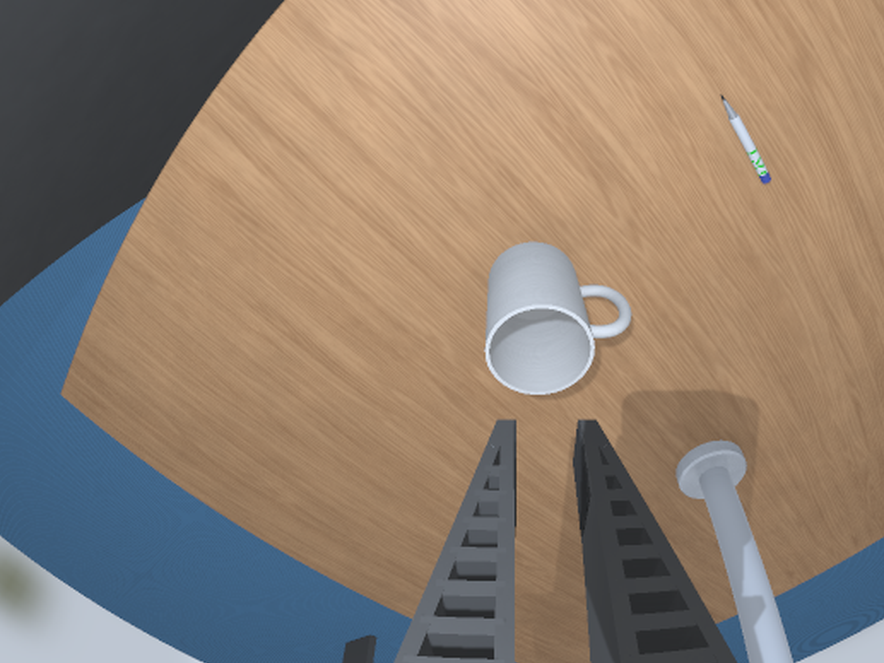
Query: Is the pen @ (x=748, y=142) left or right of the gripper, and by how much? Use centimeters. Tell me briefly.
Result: 18.7 cm right to line up with the pen @ (x=748, y=142).
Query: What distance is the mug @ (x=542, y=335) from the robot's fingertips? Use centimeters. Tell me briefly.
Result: About 31.8 cm.
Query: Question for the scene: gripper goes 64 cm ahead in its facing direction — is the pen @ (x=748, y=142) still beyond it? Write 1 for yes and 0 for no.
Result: 0
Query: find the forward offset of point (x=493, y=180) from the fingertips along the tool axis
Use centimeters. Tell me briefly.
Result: Around 31.4 cm forward.
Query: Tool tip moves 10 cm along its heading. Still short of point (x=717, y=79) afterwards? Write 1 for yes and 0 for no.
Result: 1
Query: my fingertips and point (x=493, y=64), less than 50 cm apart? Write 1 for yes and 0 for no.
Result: 1
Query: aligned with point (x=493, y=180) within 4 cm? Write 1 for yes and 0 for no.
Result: 1
